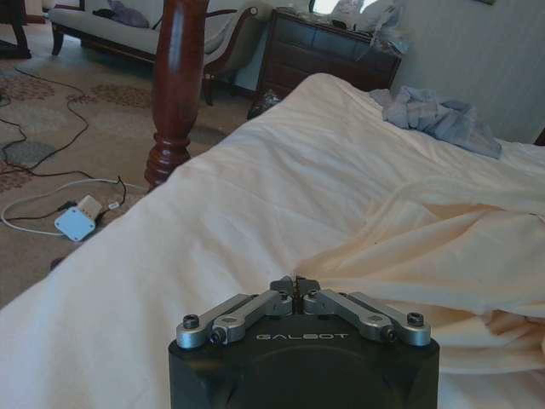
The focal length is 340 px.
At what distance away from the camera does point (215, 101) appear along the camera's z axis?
3133mm

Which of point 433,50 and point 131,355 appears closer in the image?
point 131,355

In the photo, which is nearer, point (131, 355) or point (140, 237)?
point (131, 355)

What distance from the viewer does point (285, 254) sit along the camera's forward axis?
1.076 feet

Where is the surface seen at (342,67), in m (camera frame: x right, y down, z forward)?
(0.588, -1.214, 2.879)

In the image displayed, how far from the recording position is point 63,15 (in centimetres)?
292.8

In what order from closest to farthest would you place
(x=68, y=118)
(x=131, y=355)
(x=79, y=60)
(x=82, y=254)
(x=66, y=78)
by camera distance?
(x=131, y=355), (x=82, y=254), (x=68, y=118), (x=66, y=78), (x=79, y=60)

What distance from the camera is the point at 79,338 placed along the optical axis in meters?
0.19

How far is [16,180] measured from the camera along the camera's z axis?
4.484 feet

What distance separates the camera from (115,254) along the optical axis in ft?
0.85

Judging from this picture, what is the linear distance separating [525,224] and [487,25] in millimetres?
3468

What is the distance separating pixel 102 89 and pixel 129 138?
3.106ft

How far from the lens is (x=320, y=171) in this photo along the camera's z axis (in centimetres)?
53.1

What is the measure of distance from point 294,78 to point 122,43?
60.80 inches

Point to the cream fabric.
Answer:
[426,256]

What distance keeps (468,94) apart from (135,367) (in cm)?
377.1

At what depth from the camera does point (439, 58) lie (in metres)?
3.12

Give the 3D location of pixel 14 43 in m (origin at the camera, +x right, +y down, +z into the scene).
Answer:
(-2.263, -1.434, 2.898)
